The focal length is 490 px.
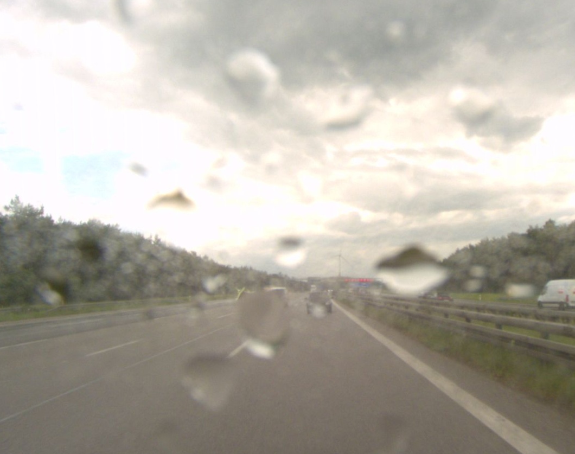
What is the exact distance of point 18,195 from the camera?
2748 inches

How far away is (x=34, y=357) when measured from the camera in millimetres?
13176

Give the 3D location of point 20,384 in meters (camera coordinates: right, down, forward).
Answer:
(-5.05, 3.01, 9.28)

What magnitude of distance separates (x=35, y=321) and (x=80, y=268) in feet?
150

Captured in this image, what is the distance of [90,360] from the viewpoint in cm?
1221

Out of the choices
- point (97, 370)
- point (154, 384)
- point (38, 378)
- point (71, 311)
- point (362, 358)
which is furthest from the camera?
point (71, 311)

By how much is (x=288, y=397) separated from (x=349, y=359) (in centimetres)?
408

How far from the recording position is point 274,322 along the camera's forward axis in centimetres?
2385

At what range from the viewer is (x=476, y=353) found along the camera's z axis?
9.70m

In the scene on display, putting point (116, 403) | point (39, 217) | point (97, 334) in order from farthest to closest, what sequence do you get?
1. point (39, 217)
2. point (97, 334)
3. point (116, 403)

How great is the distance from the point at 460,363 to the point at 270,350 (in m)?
5.32

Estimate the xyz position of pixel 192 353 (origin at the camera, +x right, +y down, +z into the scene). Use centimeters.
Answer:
(-249, 340, 1287)

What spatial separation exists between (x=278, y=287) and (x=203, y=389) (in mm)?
36802

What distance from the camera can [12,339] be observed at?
1923 cm

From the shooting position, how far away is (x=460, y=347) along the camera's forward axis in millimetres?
10190

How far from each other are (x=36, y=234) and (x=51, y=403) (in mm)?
69292

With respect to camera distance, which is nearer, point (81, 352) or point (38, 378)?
point (38, 378)

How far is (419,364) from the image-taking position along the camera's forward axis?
9.97m

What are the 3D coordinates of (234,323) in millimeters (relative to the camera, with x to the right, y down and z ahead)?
(-2627, 4847, 24102)

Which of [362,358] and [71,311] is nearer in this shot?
[362,358]

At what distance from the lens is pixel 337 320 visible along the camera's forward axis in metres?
24.3

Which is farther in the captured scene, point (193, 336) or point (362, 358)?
point (193, 336)

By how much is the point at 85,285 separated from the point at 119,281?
6783mm
